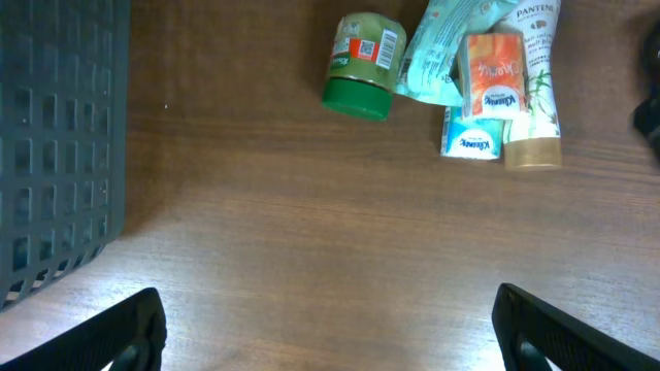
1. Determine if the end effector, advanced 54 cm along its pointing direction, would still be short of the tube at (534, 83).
No.
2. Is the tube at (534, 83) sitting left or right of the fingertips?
Right.
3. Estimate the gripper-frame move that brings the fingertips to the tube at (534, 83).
18.6 cm to the right, 2.3 cm up, 24.5 cm forward.
